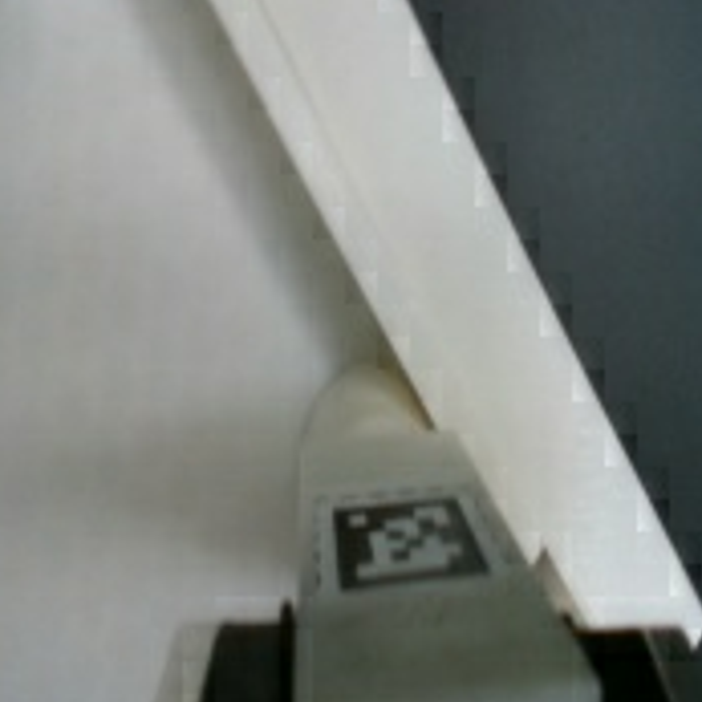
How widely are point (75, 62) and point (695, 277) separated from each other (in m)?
0.153

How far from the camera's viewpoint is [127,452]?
0.156 metres

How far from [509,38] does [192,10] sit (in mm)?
73

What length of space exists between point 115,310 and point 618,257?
12.3 cm

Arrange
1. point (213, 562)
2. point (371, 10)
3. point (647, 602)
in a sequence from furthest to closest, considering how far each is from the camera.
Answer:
point (213, 562) > point (647, 602) > point (371, 10)

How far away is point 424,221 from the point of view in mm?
125

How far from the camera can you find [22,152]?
14.6 cm

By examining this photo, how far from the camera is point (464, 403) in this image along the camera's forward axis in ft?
0.429

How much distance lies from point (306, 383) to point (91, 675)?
0.066 m

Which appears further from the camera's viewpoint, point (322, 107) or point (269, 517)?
point (269, 517)

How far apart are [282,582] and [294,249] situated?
48mm

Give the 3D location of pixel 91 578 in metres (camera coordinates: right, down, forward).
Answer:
(-0.062, 0.031, 0.159)

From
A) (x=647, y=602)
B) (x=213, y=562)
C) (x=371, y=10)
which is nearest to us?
(x=371, y=10)

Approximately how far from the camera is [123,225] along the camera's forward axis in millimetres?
150

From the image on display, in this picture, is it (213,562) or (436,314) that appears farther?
(213,562)

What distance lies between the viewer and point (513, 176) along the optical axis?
0.510ft

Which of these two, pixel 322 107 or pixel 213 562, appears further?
pixel 213 562

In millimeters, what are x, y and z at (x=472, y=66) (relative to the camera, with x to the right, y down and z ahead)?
(29, -38, 151)

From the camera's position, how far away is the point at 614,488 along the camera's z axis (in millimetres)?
135

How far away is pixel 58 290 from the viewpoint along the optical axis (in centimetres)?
15.0

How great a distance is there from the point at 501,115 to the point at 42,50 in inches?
4.10

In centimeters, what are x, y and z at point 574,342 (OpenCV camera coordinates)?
(5.7, -0.1, 16.2)

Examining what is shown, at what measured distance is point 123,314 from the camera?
0.499 ft
